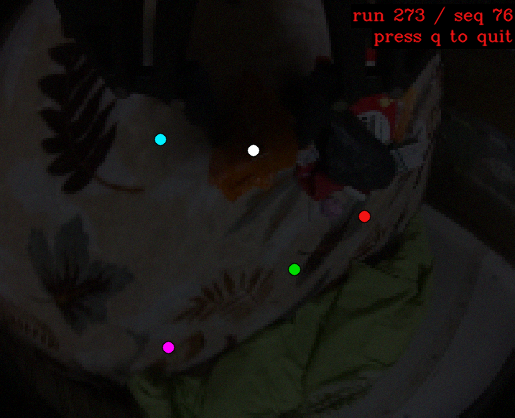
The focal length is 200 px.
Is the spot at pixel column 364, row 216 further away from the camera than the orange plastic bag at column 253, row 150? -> Yes.
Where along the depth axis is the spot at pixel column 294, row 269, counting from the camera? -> Close to 28.3 cm.
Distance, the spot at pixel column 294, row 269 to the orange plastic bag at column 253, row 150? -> It comes to 23.2 cm.
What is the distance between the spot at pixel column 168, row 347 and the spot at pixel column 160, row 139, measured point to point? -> Looks like 31.2 cm.
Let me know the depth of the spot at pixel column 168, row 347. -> Approximately 22.2 cm.
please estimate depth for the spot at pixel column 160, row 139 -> 11.3 cm from the camera.
